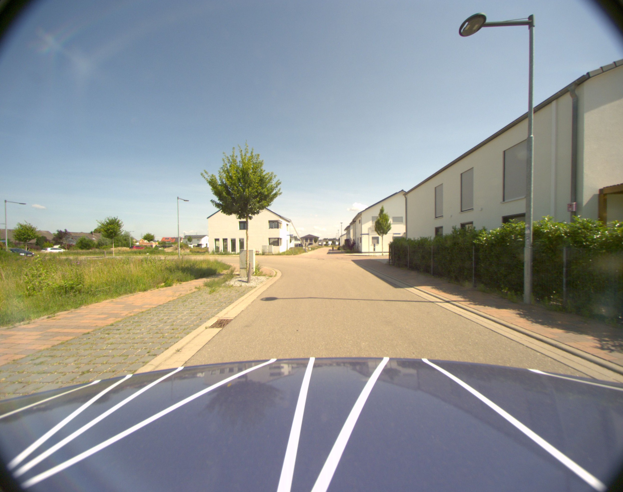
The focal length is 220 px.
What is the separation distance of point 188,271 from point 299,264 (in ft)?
33.2

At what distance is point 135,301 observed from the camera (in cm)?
671

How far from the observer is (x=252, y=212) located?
9.76 meters

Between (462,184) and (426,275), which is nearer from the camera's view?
(426,275)

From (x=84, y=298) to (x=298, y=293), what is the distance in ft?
20.0

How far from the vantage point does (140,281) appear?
7.99 metres

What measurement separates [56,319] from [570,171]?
14.1 meters

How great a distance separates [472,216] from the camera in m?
10.9

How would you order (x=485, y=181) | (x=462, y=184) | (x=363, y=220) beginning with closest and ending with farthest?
(x=485, y=181) < (x=462, y=184) < (x=363, y=220)

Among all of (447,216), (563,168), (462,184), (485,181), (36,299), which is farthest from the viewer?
(447,216)

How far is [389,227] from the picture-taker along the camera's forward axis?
2795 cm

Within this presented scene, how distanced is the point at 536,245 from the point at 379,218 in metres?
23.3

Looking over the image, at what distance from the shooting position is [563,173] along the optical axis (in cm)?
667

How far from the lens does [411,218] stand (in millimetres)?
18836

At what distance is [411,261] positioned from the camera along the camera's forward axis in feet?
38.9

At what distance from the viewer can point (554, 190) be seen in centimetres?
687

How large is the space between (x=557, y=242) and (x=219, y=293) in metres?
9.30

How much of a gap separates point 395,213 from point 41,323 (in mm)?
33690

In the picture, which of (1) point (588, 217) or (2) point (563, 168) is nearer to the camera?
(1) point (588, 217)

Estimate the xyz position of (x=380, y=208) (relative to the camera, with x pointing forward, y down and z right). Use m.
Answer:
(32.60, -5.88, 10.09)

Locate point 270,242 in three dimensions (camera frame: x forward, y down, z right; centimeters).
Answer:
(3545, -88, -688)

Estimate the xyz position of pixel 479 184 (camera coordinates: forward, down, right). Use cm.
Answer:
(1034, -301, 786)

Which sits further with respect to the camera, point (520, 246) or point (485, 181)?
point (485, 181)
